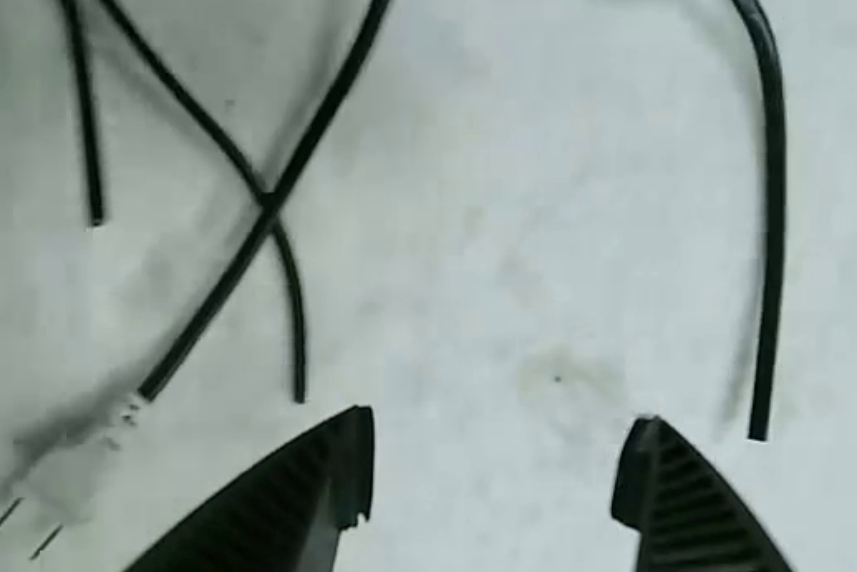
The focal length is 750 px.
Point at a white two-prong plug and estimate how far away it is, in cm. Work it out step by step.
Pixel: (58, 486)
Endpoints: (49, 447), (95, 493)
Span in pixels = sqrt((95 - 49)^2 + (493 - 447)^2) = 65 px
Actual span: about 1.7 cm
Distance = focal length * actual span / span in pixels = 750 * 1.7 / 65 = 19.6 cm
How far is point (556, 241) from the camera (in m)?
0.21
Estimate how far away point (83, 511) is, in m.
0.21
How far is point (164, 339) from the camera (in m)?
0.20
